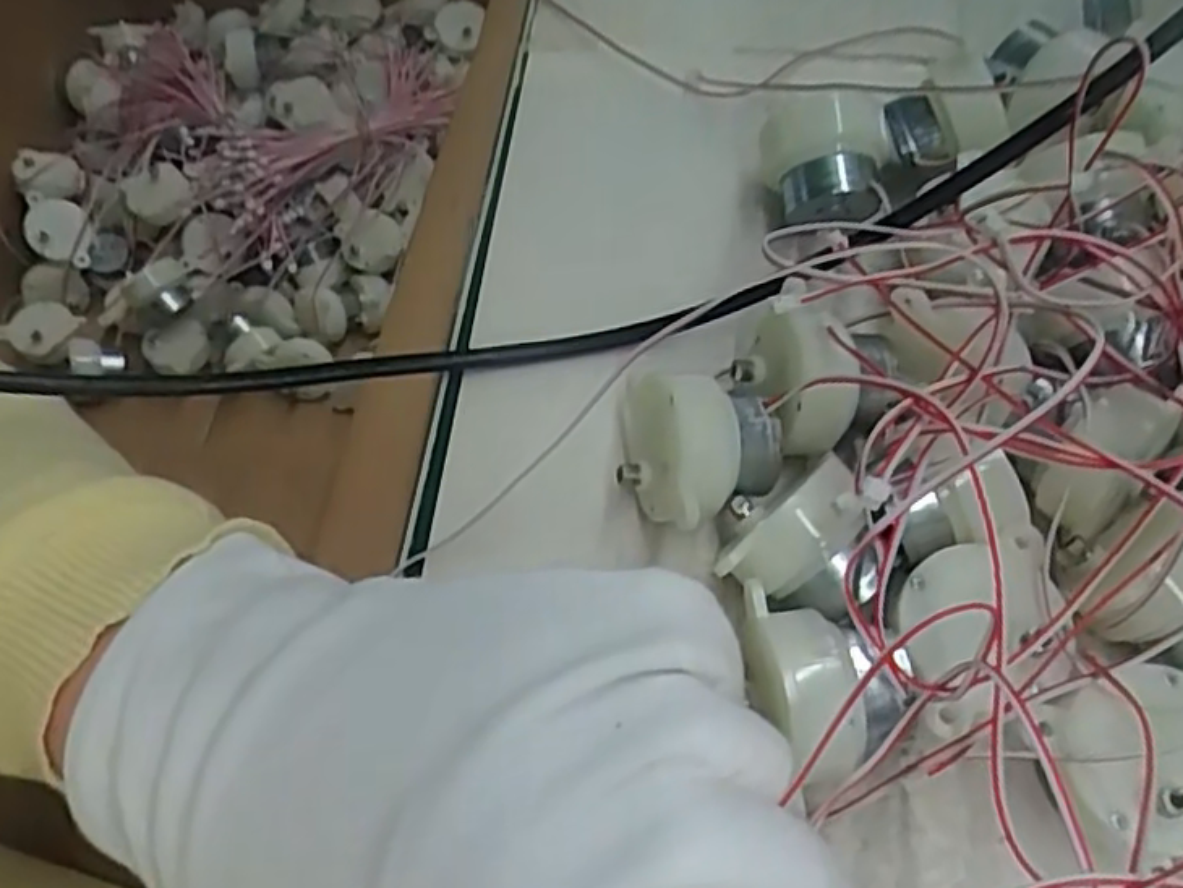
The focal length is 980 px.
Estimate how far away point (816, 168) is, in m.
0.236
